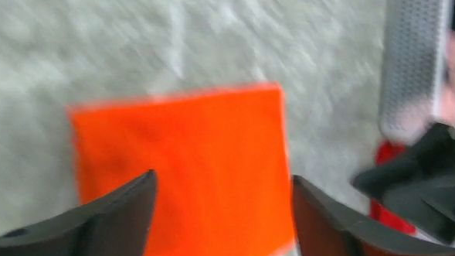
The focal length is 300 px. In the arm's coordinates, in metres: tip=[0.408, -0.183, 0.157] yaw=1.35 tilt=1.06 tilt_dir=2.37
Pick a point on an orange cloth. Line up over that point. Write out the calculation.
Orange cloth: at (214, 146)
Spot straight below the gripper: (120, 159)
Error right in the picture ≈ 0.095 m
Error up in the picture ≈ 0.008 m
Picture right, in the arm's axes = (cos(yaw), sin(yaw)) = (cos(1.35), sin(1.35)) = (0.219, 0.976)
Picture up, in the arm's axes = (-sin(yaw), cos(yaw)) = (-0.976, 0.219)
Move = error right × picture right + error up × picture up = 0.095 × (0.219, 0.976) + 0.008 × (-0.976, 0.219) = (0.013, 0.094) m
Target = tip + move = (0.408, -0.183) + (0.013, 0.094) = (0.421, -0.089) m
Distance to move = √(0.013² + 0.094²) = 0.095 m
Lined up to begin with (within 0.02 m)? 0.095 ≥ 0.02, so no
